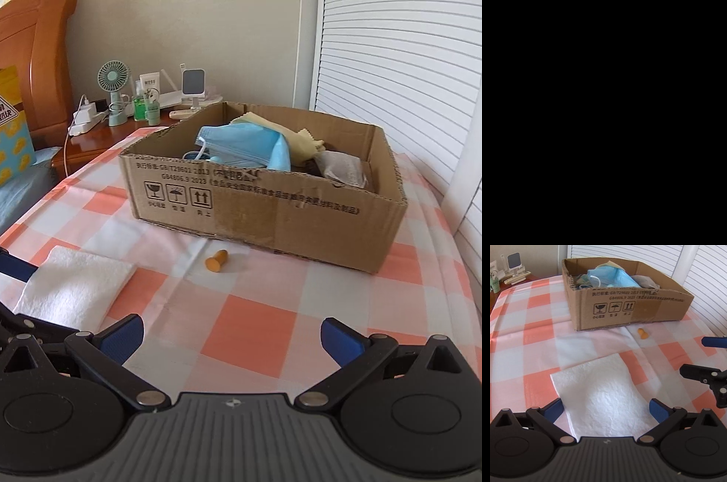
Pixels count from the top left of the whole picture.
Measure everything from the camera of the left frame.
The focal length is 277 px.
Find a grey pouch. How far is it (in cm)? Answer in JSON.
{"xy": [343, 167], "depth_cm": 27.0}
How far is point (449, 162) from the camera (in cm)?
33.0
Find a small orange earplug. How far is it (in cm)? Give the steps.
Position in the image: (217, 261)
Edges: (207, 269), (228, 254)
Size in pixels = √((228 - 207)² + (269 - 254)²) = 26 px
True size ≈ 2.2 cm
Depth = focal length · true size / size in pixels = 277 · 2.2 / 26 = 23.4 cm
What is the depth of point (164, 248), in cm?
25.7
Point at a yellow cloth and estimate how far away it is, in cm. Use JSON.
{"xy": [279, 130], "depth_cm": 28.7}
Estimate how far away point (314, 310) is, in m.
0.204
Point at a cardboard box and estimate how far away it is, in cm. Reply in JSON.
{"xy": [279, 219], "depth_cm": 21.9}
